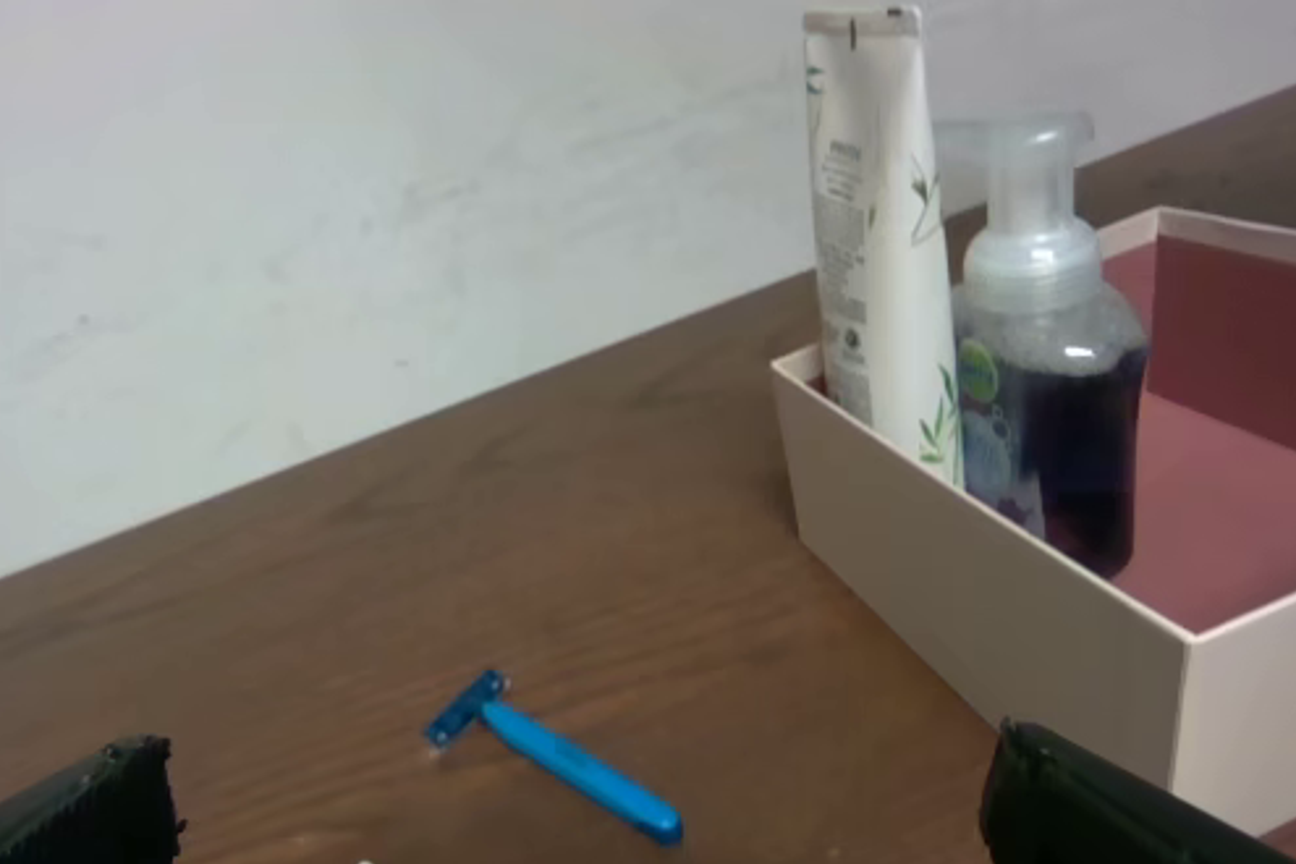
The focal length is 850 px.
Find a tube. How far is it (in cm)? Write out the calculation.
Location: (883, 273)
Edge pixels: (818, 253), (944, 244)
Size in pixels = sqrt((944 - 818)**2 + (253 - 244)**2) = 126 px
Real size ~ 4.6 cm
Depth = focal length * real size / size in pixels = 850 * 4.6 / 126 = 31.0 cm
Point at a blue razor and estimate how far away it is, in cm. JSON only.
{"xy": [621, 797], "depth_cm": 28.5}
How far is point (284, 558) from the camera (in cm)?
50.8
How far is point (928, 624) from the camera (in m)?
0.29
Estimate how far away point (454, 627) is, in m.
0.41
